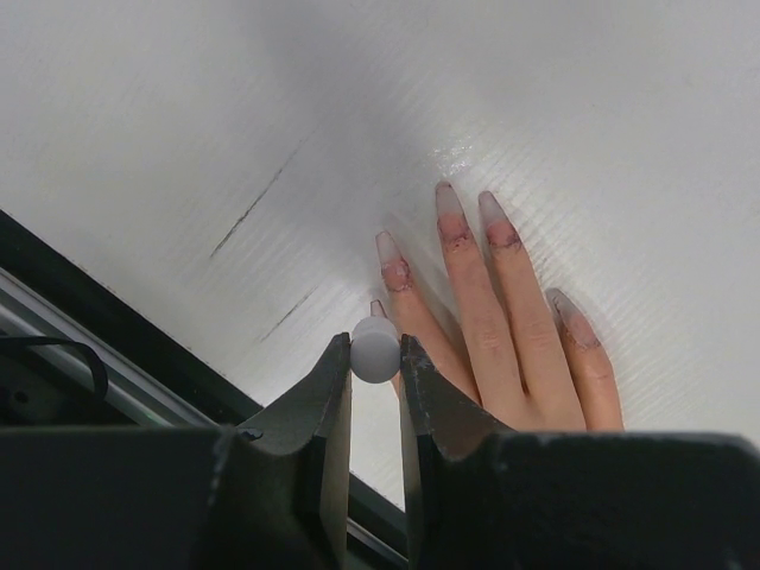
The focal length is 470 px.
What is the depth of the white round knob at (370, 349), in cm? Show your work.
True span ≈ 1.4 cm
Opposite edges: (350, 349), (399, 349)
Apparent span = 399 - 350 = 49 px
Distance = focal length · true span / apparent span = 470 · 1.4 / 49 = 13.4 cm
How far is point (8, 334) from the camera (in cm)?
20.6
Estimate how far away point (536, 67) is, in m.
0.17
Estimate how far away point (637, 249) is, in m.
0.19
